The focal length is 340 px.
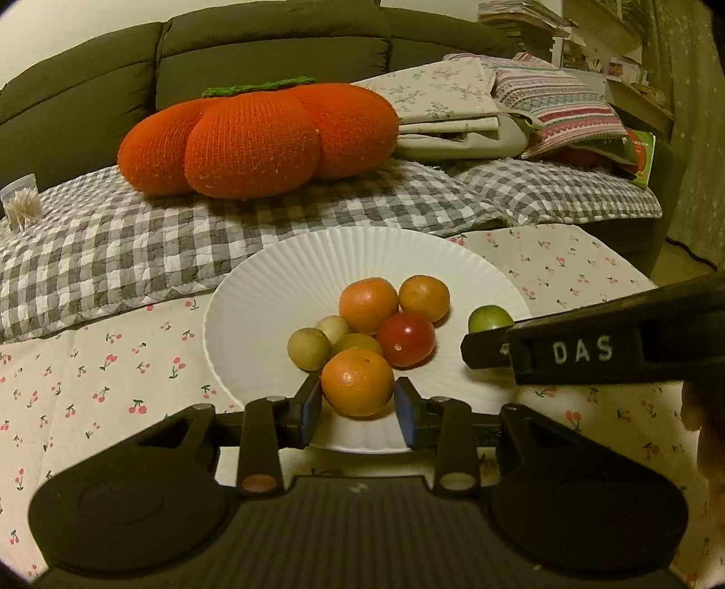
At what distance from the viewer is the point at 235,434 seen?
94 mm

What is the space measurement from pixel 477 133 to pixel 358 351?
48.6 centimetres

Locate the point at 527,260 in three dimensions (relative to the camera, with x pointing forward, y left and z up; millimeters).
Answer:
(331, -182, 47)

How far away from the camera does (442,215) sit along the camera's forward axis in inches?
13.74

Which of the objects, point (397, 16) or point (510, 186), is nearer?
point (510, 186)

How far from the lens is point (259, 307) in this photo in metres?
0.227

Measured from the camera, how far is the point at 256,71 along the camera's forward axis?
0.618m

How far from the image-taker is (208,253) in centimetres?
27.6

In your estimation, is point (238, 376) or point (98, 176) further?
point (98, 176)

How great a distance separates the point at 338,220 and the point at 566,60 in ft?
5.097

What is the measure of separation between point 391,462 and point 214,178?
258mm

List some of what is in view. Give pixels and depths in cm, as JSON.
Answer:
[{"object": "red tomato", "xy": [407, 339], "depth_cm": 19.9}, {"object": "orange pumpkin cushion", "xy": [254, 136], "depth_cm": 25.7}, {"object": "white fluted plate", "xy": [281, 281], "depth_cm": 25.1}, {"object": "grey checked blanket", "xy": [136, 245], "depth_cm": 26.2}]

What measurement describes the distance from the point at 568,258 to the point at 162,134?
1.473 ft

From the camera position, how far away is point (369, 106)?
316mm

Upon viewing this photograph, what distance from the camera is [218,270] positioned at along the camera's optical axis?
0.276m

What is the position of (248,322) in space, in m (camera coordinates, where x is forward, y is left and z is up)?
(0.213, 0.071, -0.012)

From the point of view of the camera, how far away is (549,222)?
38.2 cm

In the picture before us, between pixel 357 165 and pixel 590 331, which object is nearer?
pixel 590 331
